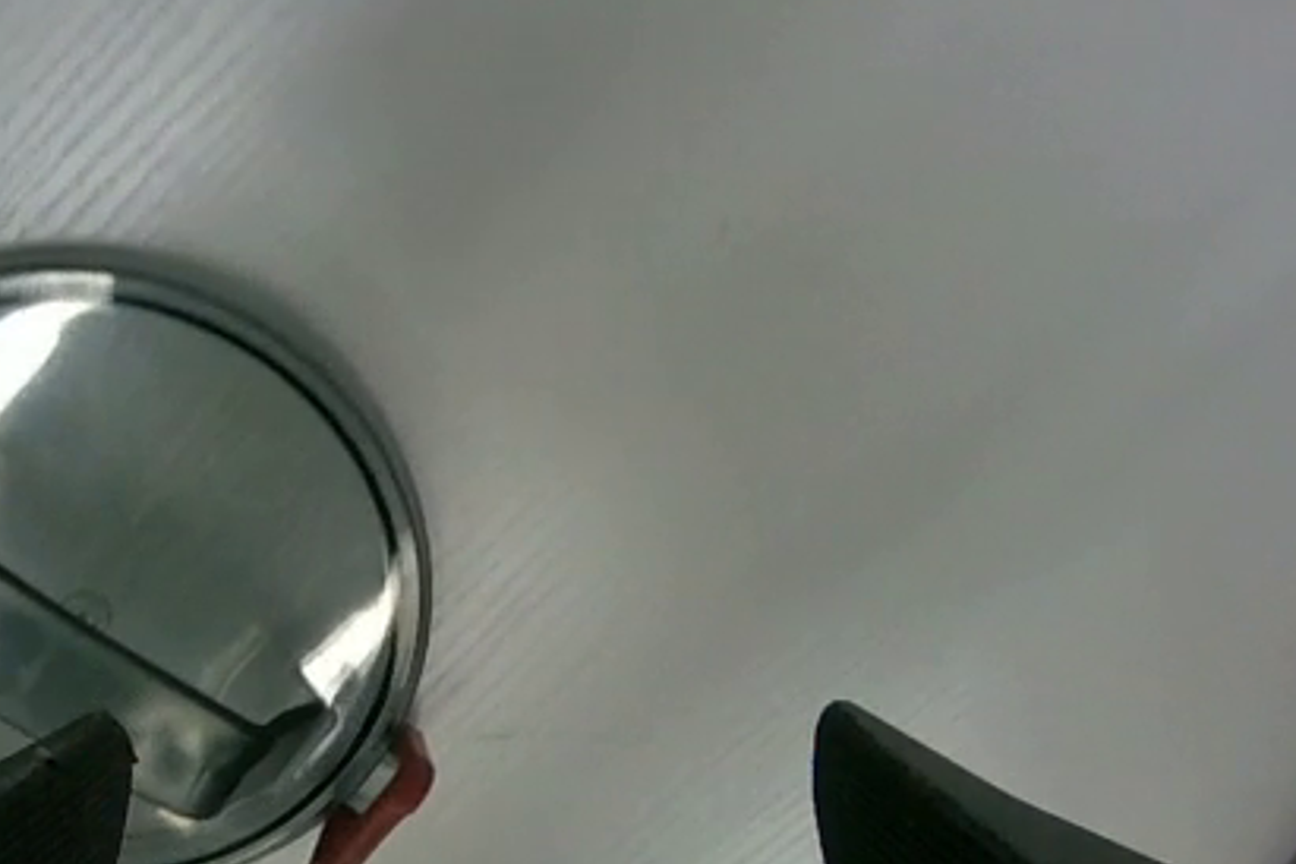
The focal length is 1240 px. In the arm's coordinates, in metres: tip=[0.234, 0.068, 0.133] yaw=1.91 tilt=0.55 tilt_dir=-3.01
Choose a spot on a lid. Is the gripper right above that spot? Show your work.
Lid: pixel (52, 493)
Spot straight below the gripper: (391, 474)
Gap right in the picture ≈ -0.072 m
Gap up in the picture ≈ -0.002 m
Picture right, in the arm's axes = (cos(yaw), sin(yaw)) = (cos(1.91), sin(1.91)) = (-0.333, 0.943)
Picture up, in the arm's axes = (-sin(yaw), cos(yaw)) = (-0.943, -0.333)
Move = gap right × picture right + gap up × picture up = -0.072 × (-0.333, 0.943) + (-0.002) × (-0.943, -0.333) = (0.026, -0.067) m
Target = tip + move = (0.234, 0.068) + (0.026, -0.067) = (0.260, 0.001) m
Distance to move = √(0.026² + (-0.067)²) = 0.072 m
Lined up (within 0.02 m)? 0.072 ≥ 0.02, so no
